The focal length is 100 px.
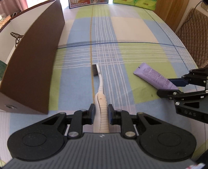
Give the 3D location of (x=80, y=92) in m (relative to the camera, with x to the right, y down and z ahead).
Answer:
(-0.041, 0.020, 0.183)

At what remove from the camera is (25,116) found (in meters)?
0.151

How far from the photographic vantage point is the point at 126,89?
188 millimetres

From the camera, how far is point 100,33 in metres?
0.271

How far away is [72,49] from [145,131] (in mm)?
241

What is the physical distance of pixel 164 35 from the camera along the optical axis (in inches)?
11.43

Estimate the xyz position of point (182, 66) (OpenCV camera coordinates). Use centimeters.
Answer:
(24.6, -4.9, 22.1)

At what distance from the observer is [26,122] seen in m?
0.145

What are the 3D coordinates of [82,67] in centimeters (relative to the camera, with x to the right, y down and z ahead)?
(-4.3, -3.4, 21.1)

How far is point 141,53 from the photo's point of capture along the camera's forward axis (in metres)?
0.235

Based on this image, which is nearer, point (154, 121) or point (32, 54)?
point (154, 121)

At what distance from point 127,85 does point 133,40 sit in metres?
0.151

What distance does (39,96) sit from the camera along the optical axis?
0.134 metres

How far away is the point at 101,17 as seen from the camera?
0.324 metres

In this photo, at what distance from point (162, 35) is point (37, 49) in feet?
1.310

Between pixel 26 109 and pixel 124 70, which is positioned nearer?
pixel 26 109

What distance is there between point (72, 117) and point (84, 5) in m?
0.546

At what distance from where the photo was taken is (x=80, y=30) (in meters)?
0.278

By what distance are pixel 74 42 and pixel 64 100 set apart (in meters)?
0.163

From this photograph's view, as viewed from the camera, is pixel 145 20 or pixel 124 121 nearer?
pixel 124 121

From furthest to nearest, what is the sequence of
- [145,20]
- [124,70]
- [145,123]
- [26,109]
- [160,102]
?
[145,20] > [124,70] > [160,102] > [26,109] > [145,123]

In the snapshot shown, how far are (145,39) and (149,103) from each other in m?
0.205

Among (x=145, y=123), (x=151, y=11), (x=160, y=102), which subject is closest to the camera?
(x=145, y=123)
